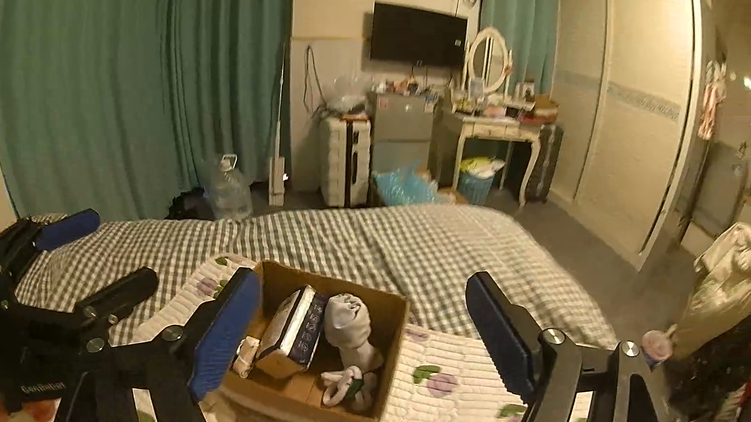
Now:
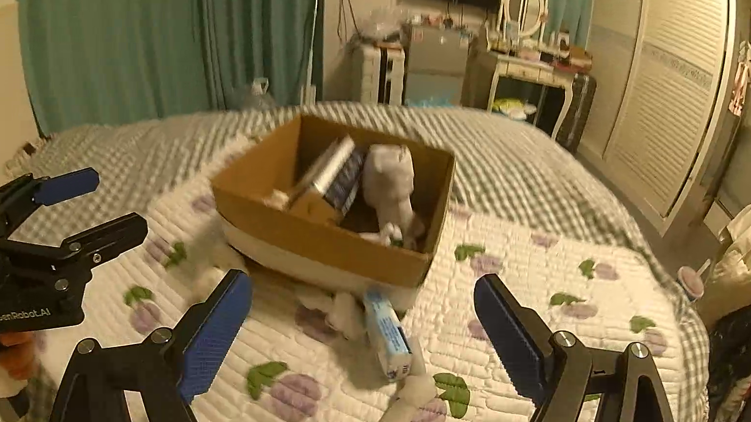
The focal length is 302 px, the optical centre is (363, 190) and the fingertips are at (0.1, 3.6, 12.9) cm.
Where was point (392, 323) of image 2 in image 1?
out of view
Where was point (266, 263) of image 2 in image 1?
[247, 405]
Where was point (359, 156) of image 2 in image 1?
[320, 305]
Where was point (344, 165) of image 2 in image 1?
[305, 319]
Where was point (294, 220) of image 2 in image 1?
[263, 391]
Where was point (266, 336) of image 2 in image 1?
out of view
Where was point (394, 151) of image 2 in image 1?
[350, 306]
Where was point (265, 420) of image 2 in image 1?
out of view
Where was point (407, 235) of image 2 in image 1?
[367, 372]
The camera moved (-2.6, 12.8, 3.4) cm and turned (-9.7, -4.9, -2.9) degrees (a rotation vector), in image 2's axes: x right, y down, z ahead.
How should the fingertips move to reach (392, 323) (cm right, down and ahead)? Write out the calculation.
In image 1: out of view, so can't triangulate
Depth ≈ 21.8 cm
Right of the camera ≈ 2.2 cm
Down from the camera ≈ 10.4 cm
Offset = (right, down, depth) - fingertips = (2.2, 10.4, 21.8) - (0.1, 3.6, 12.9) = (2.1, 6.8, 8.9) cm
Would the fingertips close on that exact spot? no
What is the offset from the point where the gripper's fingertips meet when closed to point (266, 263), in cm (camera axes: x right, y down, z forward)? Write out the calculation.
In image 1: (247, 405)
Lens distortion: too large to triangulate
Depth ≈ 28.9 cm
Right of the camera ≈ -9.9 cm
Down from the camera ≈ 7.4 cm
Offset = (right, down, depth) - fingertips = (-9.9, 7.4, 28.9) - (0.1, 3.6, 12.9) = (-10.0, 3.8, 16.0) cm
Would the fingertips close on that exact spot? no
